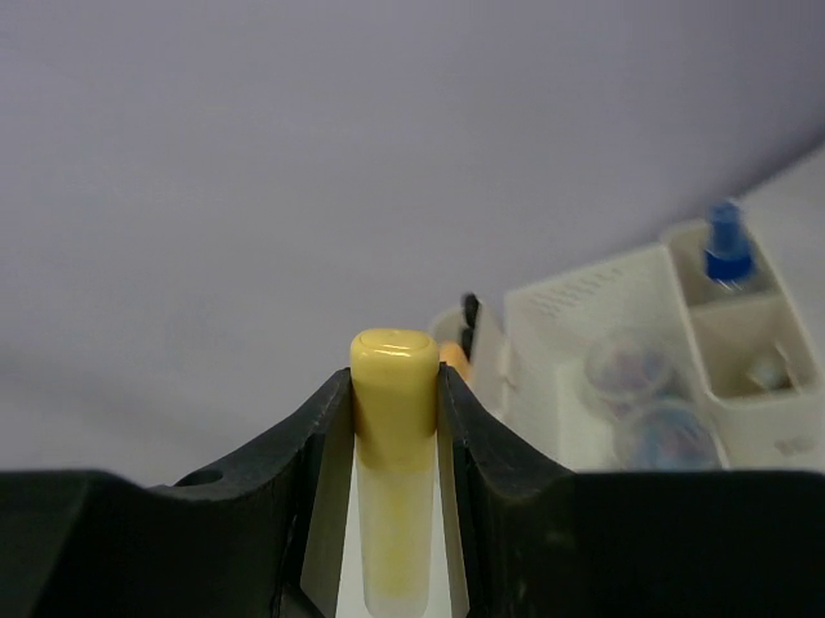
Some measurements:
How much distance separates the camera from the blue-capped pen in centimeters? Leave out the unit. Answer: 25.0
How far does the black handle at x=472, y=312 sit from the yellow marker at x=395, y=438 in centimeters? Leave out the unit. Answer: 20.7
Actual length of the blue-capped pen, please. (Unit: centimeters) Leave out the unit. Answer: 4.2
